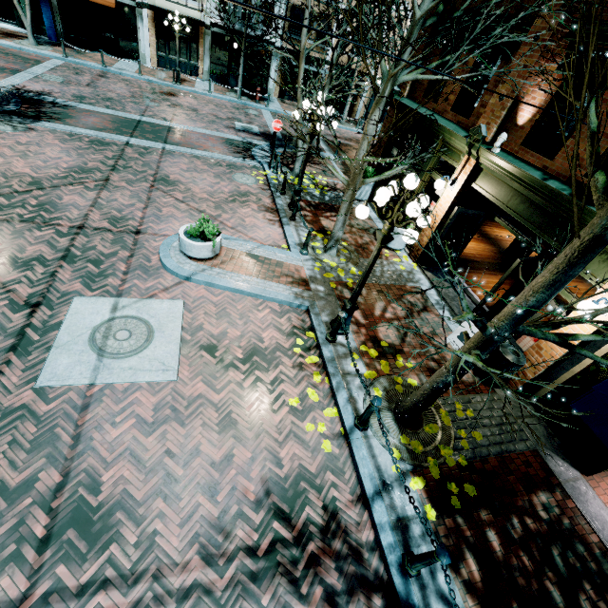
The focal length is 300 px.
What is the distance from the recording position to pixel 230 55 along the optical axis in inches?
909

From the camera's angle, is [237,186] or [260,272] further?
[237,186]

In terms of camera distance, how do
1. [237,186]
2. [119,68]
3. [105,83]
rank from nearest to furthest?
[237,186]
[105,83]
[119,68]

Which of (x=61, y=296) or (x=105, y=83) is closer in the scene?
(x=61, y=296)

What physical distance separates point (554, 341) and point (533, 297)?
597mm

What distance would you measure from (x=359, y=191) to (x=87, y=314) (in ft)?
35.9

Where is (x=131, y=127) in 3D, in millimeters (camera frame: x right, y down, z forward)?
(-7551, -7717, 13312)

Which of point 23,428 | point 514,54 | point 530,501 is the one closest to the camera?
point 23,428

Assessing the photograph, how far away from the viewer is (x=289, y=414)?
5.50m

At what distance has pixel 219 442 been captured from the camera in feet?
16.0

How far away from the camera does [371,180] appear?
798 centimetres

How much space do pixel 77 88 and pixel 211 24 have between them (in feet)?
39.3

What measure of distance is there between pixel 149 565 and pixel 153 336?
3562mm

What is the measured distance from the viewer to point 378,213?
5.16 m

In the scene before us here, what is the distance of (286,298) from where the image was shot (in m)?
7.52

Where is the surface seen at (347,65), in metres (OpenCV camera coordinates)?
(1.57, -8.69, 11.05)

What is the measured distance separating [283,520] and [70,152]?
1282 cm

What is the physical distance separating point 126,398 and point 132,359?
30.1 inches

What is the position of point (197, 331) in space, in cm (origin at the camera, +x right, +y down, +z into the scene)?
(-222, 56, 633)

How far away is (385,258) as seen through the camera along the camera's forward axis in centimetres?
1032

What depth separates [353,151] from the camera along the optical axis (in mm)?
19922

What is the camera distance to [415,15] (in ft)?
18.6

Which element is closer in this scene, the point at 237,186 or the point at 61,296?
the point at 61,296
